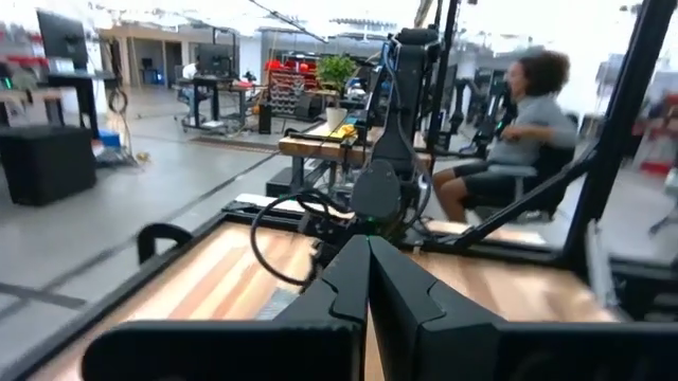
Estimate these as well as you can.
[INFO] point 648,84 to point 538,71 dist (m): 1.29
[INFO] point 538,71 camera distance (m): 1.66
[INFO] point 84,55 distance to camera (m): 3.58
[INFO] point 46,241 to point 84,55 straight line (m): 2.38
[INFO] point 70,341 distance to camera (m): 0.39
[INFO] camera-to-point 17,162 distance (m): 2.54
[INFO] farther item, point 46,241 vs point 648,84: point 46,241
